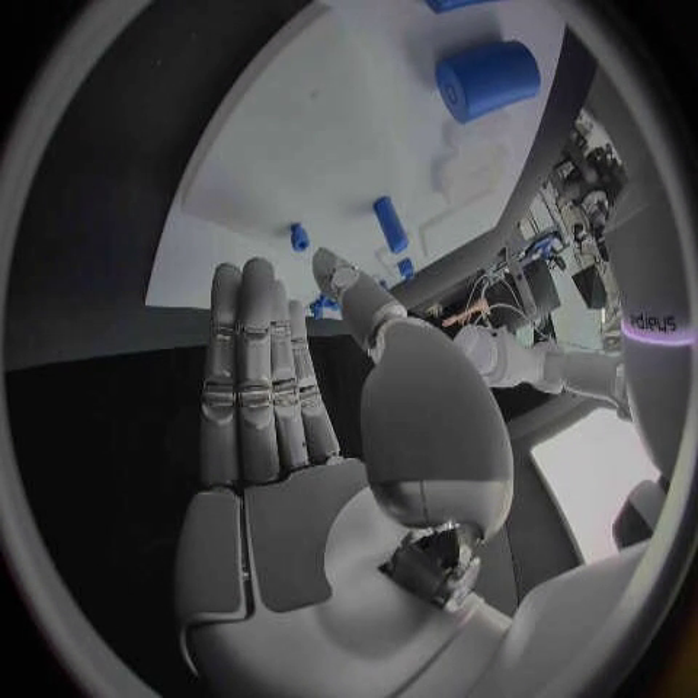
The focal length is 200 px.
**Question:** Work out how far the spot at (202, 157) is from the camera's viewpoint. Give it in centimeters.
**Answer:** 6.3 cm

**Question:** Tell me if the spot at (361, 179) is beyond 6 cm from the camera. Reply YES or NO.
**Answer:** YES

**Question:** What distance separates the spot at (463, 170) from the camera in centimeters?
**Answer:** 14.0 cm

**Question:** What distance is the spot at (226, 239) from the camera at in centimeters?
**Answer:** 11.6 cm

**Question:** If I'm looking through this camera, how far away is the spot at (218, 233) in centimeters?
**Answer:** 10.8 cm

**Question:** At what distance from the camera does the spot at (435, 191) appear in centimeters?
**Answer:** 16.0 cm

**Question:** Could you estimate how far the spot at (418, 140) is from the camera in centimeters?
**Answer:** 10.3 cm

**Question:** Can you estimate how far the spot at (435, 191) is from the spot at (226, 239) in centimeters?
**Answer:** 19.2 cm

